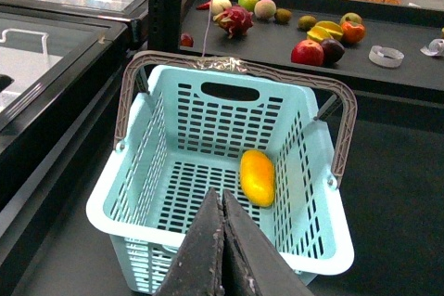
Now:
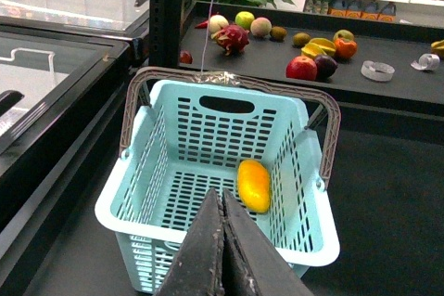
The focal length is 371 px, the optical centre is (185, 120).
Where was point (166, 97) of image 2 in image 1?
[165, 83]
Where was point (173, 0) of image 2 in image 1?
out of view
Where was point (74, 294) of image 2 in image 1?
[66, 293]
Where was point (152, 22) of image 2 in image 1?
[151, 3]
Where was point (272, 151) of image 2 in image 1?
[277, 142]
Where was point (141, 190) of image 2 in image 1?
[138, 183]
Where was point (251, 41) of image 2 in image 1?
[255, 23]
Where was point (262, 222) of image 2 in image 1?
[266, 216]
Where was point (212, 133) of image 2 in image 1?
[214, 121]
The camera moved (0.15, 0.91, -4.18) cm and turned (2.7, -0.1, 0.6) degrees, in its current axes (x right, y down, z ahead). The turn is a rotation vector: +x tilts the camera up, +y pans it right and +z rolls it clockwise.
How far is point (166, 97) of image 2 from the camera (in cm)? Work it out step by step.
Same point in image 1: (165, 83)
Lens distortion: small
Without the rotation = (165, 83) rotated by (-2.7, 0.1, -0.6) degrees = (165, 101)
Parallax in y = 101 - 97 = 4 px, too small to triangulate
Depth by eye: about 73.1 cm
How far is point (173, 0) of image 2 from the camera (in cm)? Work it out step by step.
Same point in image 1: out of view, so can't triangulate
Depth by eye: about 94.3 cm
